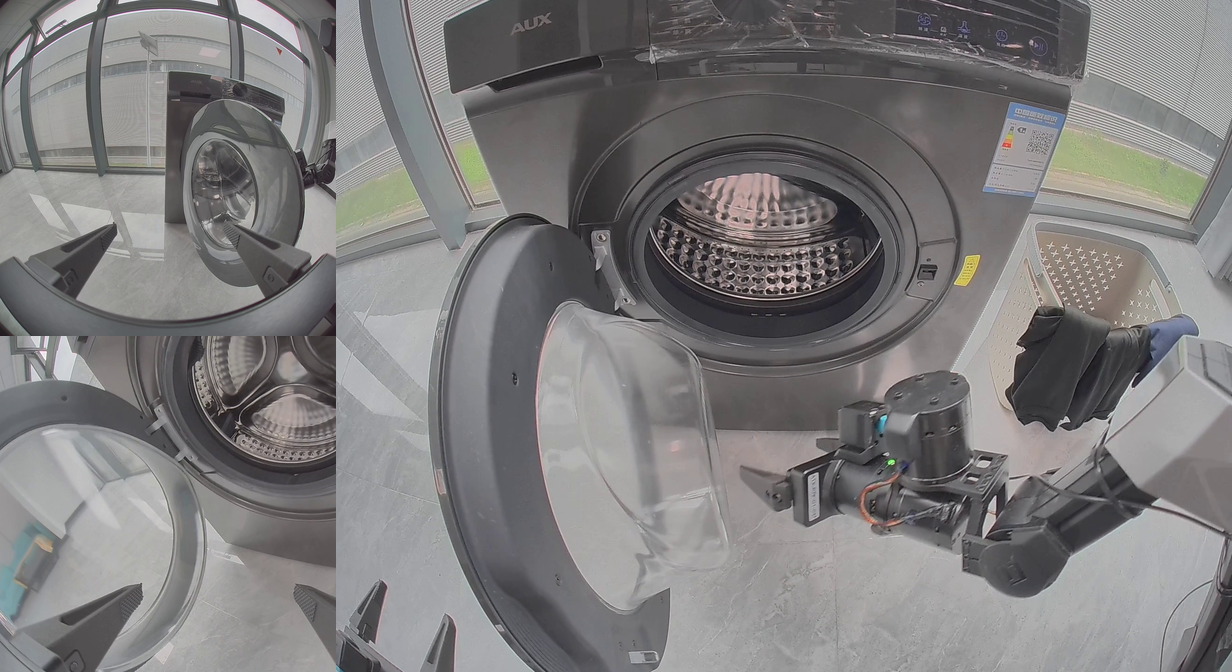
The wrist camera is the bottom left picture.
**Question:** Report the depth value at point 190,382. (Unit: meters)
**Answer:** Approximately 0.221 meters.

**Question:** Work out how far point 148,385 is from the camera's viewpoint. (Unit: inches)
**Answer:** Approximately 9.7 inches.

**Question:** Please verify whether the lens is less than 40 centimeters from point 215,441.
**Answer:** Yes.

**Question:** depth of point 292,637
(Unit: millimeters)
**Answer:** Approximately 263 millimeters.

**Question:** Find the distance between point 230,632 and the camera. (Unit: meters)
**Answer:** Approximately 0.387 meters.

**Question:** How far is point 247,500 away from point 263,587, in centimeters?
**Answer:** Approximately 30.9 centimeters.

